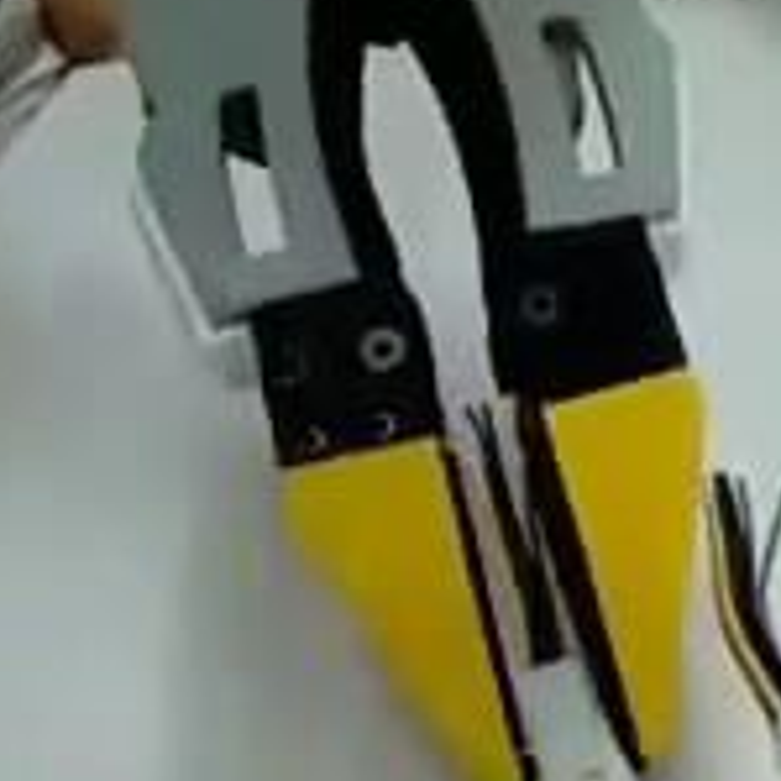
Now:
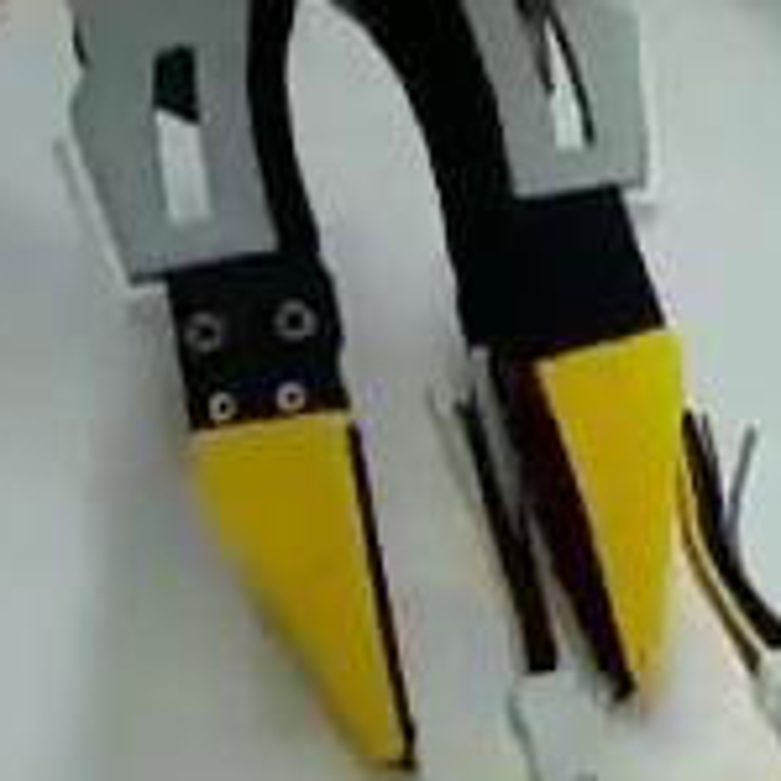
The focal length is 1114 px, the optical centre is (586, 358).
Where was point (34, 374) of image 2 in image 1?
[116, 448]
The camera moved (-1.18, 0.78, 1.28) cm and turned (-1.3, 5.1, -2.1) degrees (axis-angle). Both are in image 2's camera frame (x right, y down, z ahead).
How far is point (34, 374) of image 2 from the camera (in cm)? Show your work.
Same point in image 1: (116, 448)
Lens distortion: too large to triangulate
Estimated depth ≈ 22.4 cm
